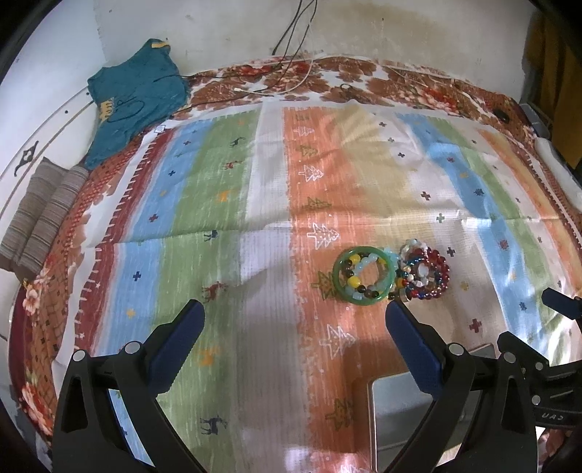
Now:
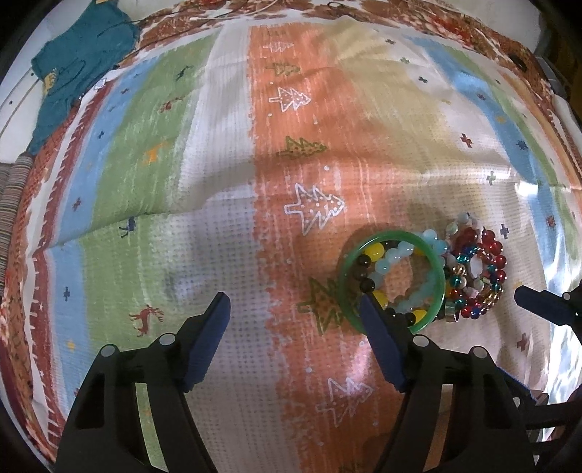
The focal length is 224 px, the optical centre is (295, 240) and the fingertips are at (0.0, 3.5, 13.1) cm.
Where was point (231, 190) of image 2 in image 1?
[279, 222]
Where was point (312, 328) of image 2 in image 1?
[319, 296]
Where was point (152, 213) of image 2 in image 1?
[228, 229]
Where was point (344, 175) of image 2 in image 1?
[339, 219]
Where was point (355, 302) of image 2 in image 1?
[344, 286]
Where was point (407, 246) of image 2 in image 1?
[374, 256]
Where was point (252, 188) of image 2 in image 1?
[290, 222]
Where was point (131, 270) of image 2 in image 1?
[210, 259]
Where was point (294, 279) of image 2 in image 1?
[310, 270]
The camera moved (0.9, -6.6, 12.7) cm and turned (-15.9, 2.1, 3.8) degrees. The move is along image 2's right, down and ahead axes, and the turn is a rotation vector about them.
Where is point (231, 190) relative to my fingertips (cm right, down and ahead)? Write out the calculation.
Same point in image 1: (279, 222)
Lens distortion: too large to triangulate
Depth by eye ≈ 15.3 cm
Right of the camera ≈ -4.5 cm
Down from the camera ≈ -3.6 cm
From the fingertips = (right, down, depth) − fingertips = (-4.5, -3.6, 15.3) − (0.0, 3.5, 13.1) = (-4.5, -7.1, 2.2) cm
Would the fingertips close on that exact spot? no
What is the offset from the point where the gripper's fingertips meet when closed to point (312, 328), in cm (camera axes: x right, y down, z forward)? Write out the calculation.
Same point in image 1: (319, 296)
Lens distortion: small
With the camera's turn undone = (319, 296) rotated by (15.9, -2.1, -3.8) degrees = (312, 231)
Disparity in y = 231 − 328 = -97 px
Pixels from centre = 231 − 240 = -9 px
Depth = (focal length × move down − pixels from centre × move ahead) / disparity = (224 × (-6.6) − (-9) × 12.7) / (-97) = (-1478.4 − (-114.3)) / (-97) = -1364.1 / (-97) = 14.1 cm
Right of the camera ≈ 1.2 cm
Down from the camera ≈ 5.9 cm
From the fingertips = (right, down, depth) − fingertips = (1.2, 5.9, 14.1) − (0.0, 3.5, 13.1) = (1.2, 2.4, 1.0) cm
Would the fingertips close on that exact spot? no
